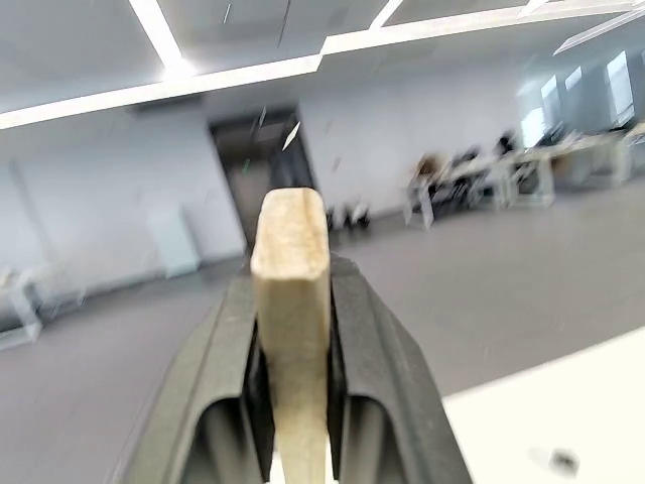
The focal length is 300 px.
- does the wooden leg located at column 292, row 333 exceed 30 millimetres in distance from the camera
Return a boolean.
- true
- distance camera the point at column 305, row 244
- 6.5 centimetres
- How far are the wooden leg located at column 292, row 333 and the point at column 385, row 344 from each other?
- 1.9 centimetres
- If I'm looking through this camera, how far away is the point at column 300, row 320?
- 6.1 centimetres
